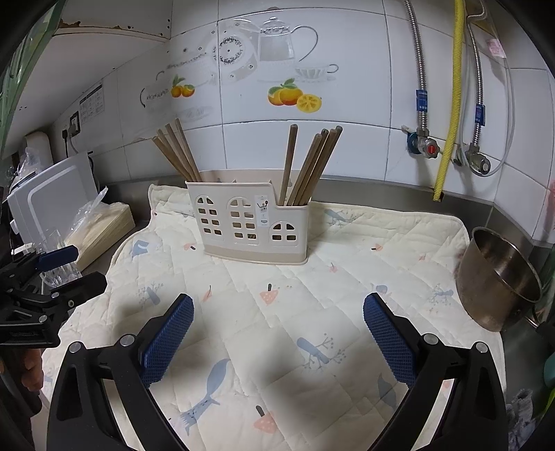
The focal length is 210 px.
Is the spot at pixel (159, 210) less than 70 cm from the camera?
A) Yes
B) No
A
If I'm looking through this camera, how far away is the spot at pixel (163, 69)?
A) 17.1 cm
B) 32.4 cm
B
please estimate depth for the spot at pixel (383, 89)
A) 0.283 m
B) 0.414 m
A
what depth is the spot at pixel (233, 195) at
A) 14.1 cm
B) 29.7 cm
B
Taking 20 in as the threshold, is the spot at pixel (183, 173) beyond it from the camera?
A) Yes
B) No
B
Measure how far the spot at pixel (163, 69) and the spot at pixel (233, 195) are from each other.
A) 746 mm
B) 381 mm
B
